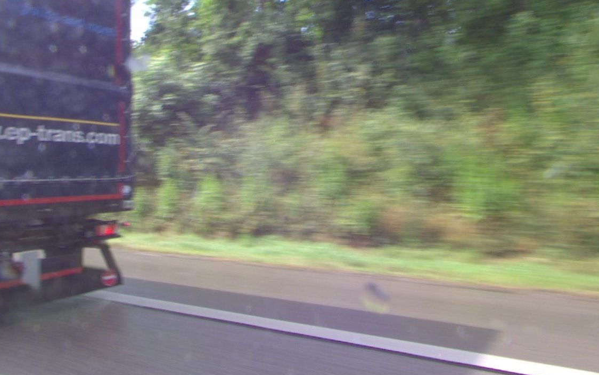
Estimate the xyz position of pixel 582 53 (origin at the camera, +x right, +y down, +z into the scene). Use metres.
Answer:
(6.60, -3.03, 12.61)

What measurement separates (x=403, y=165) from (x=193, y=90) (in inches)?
298

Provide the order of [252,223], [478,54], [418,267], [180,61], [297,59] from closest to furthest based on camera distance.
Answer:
[418,267], [252,223], [478,54], [297,59], [180,61]

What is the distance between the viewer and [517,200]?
10512 mm

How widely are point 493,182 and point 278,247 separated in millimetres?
4581

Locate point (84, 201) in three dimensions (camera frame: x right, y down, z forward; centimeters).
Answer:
(-217, 14, 514)

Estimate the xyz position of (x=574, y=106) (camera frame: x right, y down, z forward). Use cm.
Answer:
(564, -161, 1111)

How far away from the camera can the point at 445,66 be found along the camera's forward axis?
50.5 feet

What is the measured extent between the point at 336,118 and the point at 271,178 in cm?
324

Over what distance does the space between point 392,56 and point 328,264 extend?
9712mm

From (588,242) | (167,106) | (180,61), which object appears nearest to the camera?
(588,242)

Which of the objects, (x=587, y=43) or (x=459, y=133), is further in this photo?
(x=587, y=43)

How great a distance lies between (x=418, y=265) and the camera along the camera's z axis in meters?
8.81

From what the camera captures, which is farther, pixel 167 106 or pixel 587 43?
pixel 167 106

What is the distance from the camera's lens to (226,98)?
19115 millimetres

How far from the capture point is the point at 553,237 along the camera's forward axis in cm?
982

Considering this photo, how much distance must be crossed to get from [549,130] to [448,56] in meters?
3.62

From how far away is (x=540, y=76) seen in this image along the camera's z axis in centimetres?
1377

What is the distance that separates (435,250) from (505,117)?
440cm

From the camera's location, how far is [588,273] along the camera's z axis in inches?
350

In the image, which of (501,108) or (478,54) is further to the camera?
(478,54)

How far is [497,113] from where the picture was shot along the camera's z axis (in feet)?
36.8

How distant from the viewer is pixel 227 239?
41.8 feet
